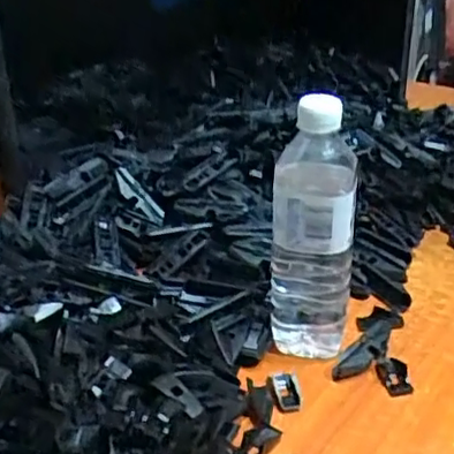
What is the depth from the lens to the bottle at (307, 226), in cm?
55.7
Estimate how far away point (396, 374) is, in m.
0.551
